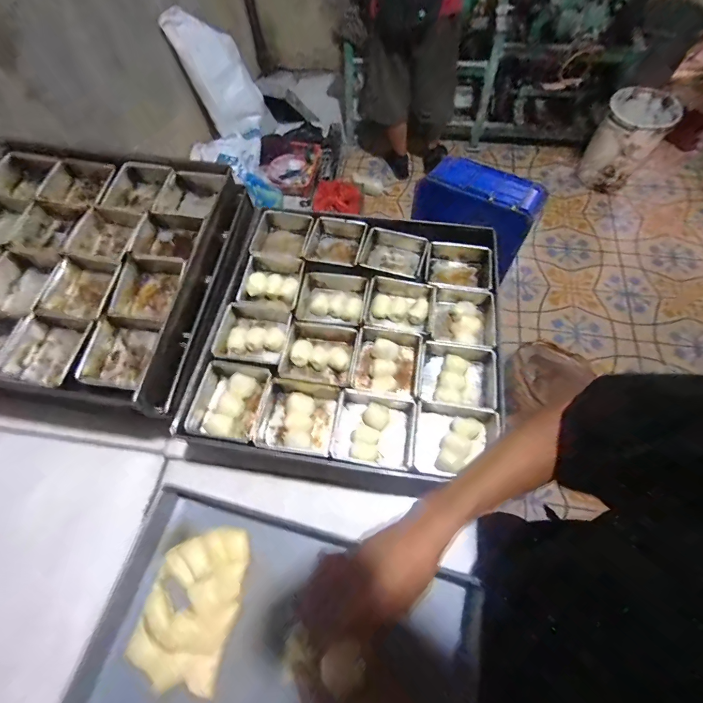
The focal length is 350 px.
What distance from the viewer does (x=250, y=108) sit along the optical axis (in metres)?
1.956

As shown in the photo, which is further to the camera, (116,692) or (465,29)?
(465,29)

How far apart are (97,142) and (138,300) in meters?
1.231

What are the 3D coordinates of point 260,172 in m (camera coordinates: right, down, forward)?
(-0.480, -0.940, 1.856)

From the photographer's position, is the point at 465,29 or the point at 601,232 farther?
the point at 465,29

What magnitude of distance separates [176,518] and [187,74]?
7.189 ft

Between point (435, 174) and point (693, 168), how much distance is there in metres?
1.728

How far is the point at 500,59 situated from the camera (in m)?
2.010

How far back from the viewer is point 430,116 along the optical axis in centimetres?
191.6

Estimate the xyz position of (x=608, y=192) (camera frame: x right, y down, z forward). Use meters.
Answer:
(1.363, -0.845, 1.869)

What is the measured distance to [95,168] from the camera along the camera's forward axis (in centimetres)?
71.3

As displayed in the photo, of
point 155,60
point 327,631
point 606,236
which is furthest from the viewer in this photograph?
point 606,236

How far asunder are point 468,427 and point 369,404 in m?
0.146

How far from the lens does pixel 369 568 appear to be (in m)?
0.366

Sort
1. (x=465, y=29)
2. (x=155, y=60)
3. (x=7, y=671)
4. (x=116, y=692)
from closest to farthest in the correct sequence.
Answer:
1. (x=116, y=692)
2. (x=7, y=671)
3. (x=155, y=60)
4. (x=465, y=29)

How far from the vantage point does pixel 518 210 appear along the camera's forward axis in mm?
1122

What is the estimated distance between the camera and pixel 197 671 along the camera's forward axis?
45.1 cm

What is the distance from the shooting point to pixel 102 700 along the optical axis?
0.482m

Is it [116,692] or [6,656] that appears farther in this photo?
[6,656]

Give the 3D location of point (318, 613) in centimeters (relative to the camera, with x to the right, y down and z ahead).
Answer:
(-3.8, 30.2, 40.6)

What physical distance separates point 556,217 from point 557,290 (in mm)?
440

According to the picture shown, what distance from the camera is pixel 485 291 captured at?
576 mm

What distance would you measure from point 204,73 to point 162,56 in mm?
245
